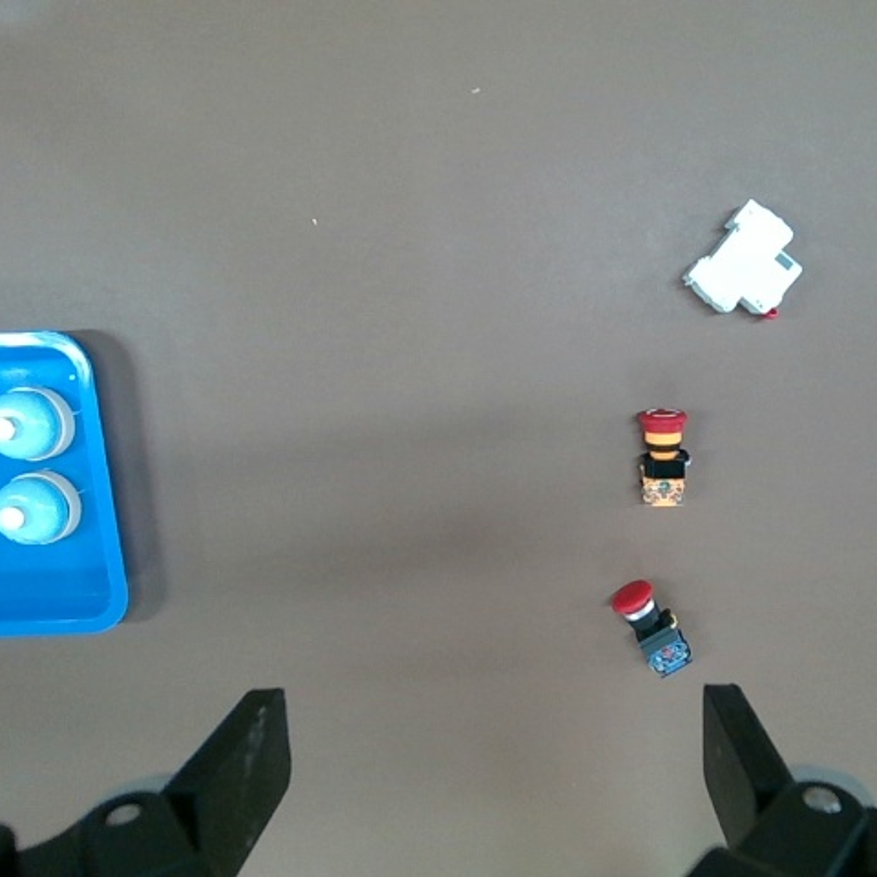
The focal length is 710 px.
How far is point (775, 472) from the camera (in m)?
0.597
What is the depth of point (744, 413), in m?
0.590
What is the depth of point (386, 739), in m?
0.655
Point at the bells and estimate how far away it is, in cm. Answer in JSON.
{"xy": [26, 426], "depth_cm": 57.9}
